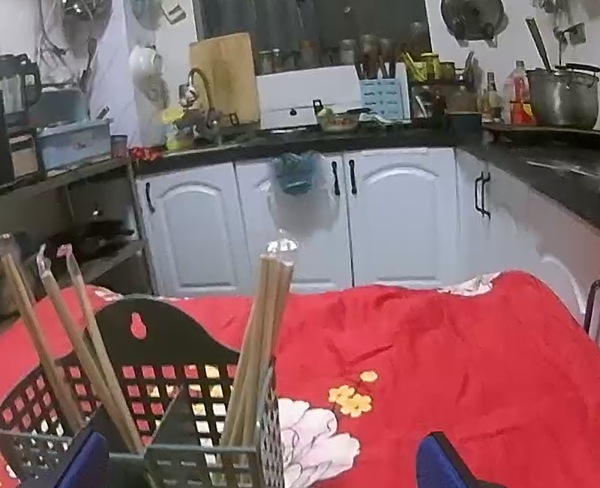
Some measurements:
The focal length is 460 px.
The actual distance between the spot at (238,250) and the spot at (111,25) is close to 1.27 meters.
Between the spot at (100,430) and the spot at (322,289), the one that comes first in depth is the spot at (100,430).
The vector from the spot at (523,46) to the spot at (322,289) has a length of 1.49 meters.
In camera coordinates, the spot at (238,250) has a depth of 1.84 meters.
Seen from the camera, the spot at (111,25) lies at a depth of 1.90 meters.
